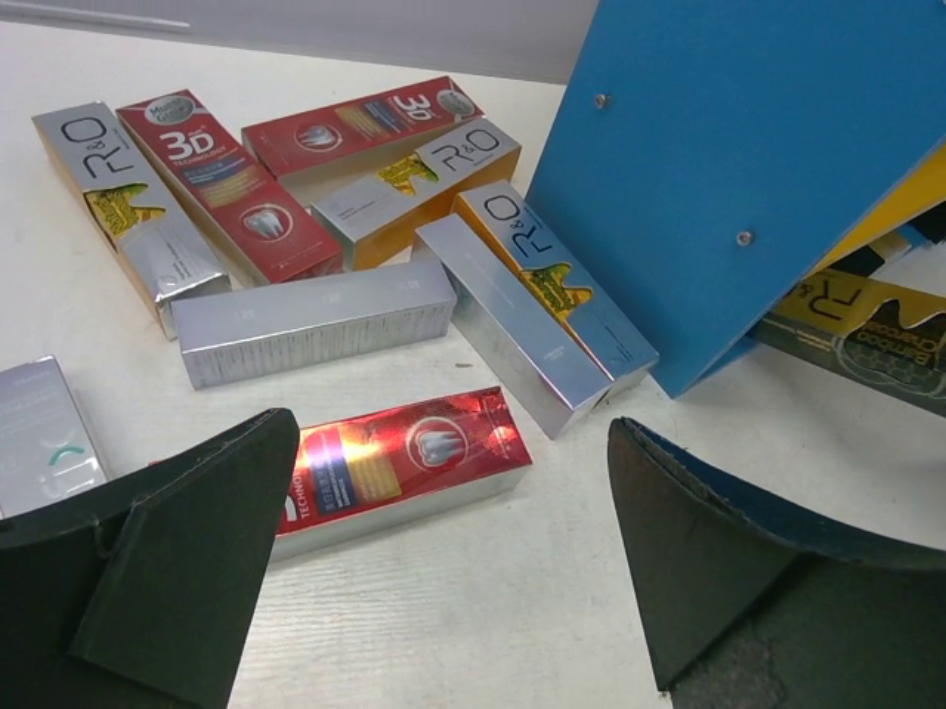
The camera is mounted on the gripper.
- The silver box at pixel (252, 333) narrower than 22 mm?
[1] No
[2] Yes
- 1
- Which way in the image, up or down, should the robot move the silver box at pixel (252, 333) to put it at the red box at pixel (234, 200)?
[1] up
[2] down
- 1
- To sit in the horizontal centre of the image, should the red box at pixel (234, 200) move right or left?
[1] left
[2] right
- 2
